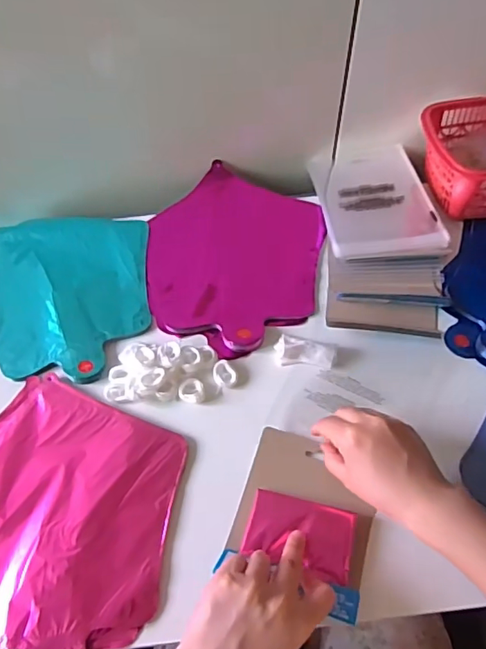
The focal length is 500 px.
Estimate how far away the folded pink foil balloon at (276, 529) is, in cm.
42.8
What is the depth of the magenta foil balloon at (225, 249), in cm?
57.2
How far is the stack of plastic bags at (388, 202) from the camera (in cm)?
60.0
